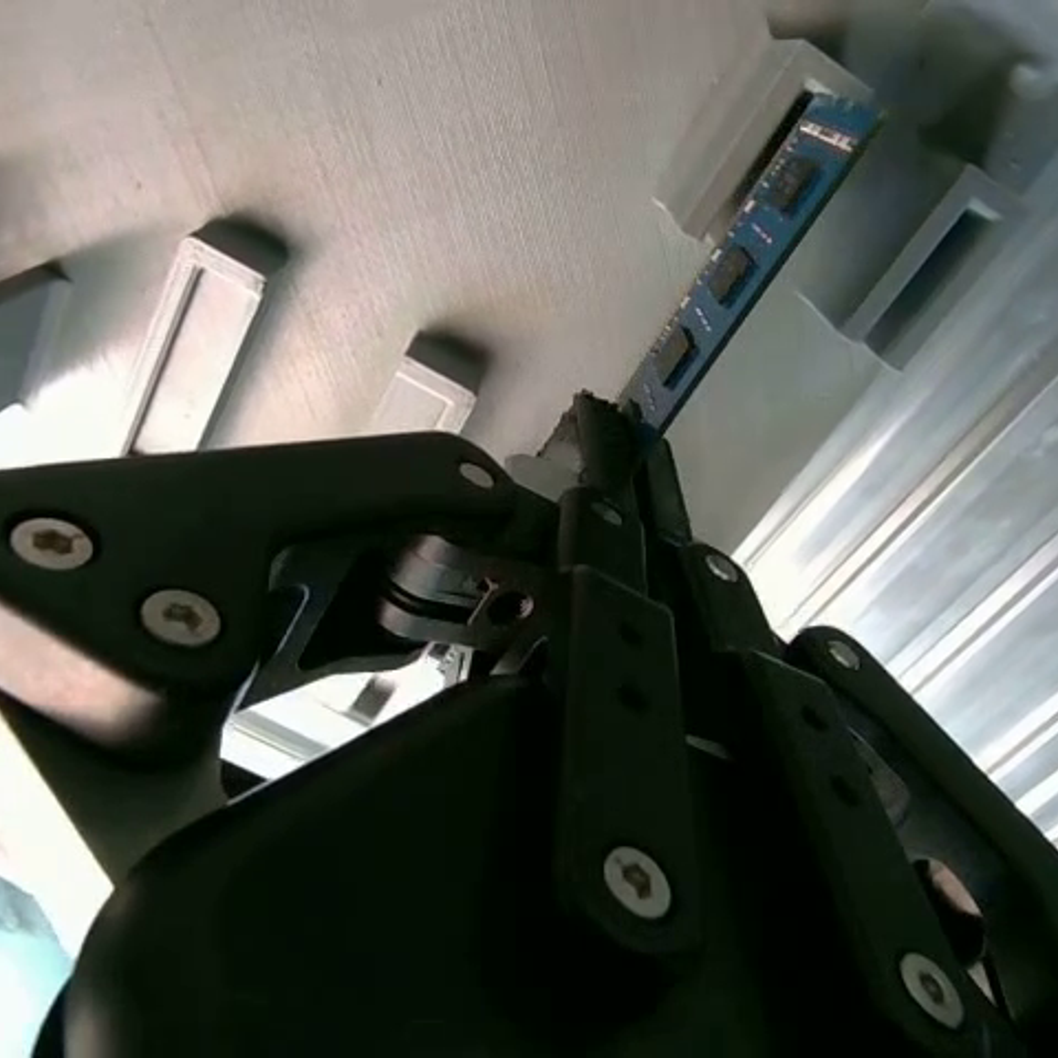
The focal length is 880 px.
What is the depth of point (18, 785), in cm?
7.2
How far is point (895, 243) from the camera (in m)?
0.156
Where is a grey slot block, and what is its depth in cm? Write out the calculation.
Position in the image: (730, 133)
Edges: (659, 203), (826, 56)
Span in the image = sqrt((826 - 659)^2 + (203 - 56)^2) = 222 px
Physical span: about 4.0 cm
Distance from the camera = focal length * physical span / span in the image = 880 * 4.0 / 222 = 15.9 cm
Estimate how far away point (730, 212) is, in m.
0.150
